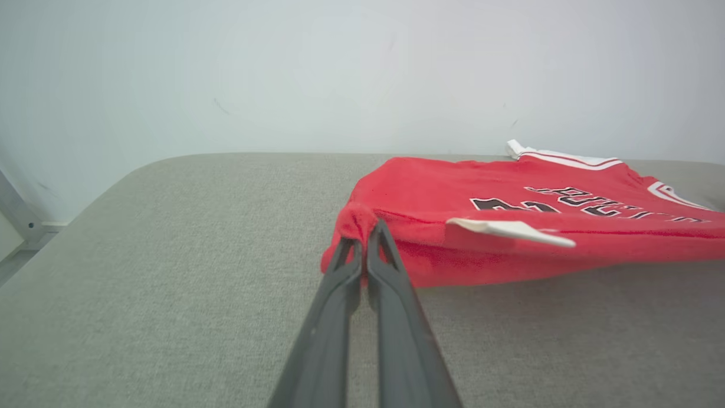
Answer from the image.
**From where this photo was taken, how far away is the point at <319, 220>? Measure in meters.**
The depth is 0.271 meters.

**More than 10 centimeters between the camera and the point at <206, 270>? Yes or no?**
yes

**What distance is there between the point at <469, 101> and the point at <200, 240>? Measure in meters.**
Looks like 0.499 meters.

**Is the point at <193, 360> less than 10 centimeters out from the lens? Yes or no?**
no

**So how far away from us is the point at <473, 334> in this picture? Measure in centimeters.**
About 18.8 centimeters from the camera.

